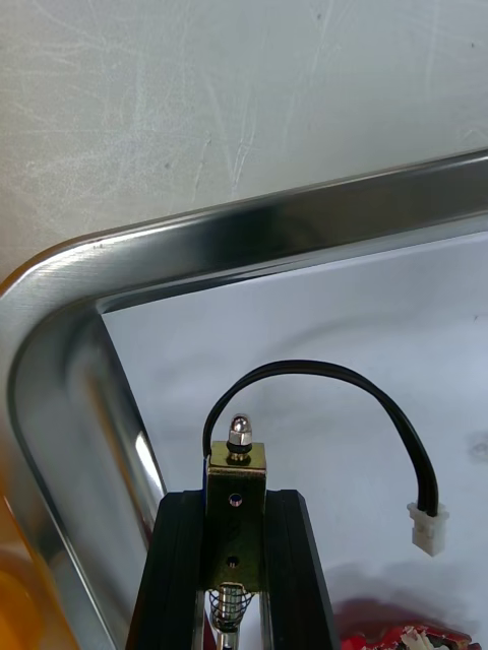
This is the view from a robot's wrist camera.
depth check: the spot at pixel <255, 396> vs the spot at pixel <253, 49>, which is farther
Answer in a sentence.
Between the spot at pixel <253, 49> and the spot at pixel <255, 396>, the one that lies farther from the camera is the spot at pixel <255, 396>.
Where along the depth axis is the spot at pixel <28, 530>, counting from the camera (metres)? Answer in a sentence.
The z-distance from the camera to the spot at pixel <28, 530> is 0.097 m.
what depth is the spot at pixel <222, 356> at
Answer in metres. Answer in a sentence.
The photo places the spot at pixel <222, 356> at a depth of 0.115 m.
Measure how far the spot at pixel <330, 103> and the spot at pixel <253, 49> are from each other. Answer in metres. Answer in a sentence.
The estimated distance from the spot at pixel <253, 49> to the spot at pixel <330, 103> is 0.022 m.
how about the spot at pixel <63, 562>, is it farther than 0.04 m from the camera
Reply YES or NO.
YES
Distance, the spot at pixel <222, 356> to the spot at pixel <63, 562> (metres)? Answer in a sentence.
The distance of the spot at pixel <222, 356> from the spot at pixel <63, 562> is about 0.067 m.
